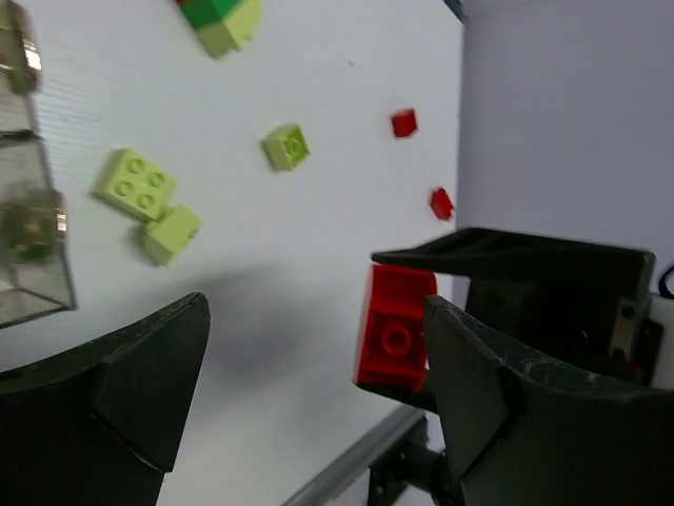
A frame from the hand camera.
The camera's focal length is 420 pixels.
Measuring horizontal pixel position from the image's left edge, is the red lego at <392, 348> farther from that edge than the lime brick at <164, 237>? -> yes
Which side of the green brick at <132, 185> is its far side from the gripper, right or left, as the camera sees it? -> left
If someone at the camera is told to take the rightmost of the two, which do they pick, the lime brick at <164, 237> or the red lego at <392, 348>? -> the red lego
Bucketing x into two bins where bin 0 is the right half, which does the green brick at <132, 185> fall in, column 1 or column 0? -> column 1
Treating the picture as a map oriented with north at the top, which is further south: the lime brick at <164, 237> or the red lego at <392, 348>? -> the red lego
